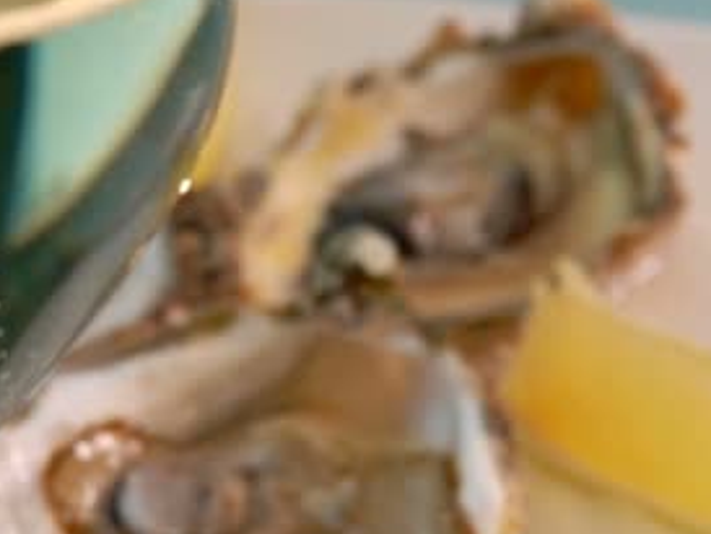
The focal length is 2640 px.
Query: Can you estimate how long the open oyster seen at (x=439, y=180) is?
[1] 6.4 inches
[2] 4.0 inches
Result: 2
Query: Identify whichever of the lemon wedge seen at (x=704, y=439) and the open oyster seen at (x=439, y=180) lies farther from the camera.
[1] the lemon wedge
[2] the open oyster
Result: 2
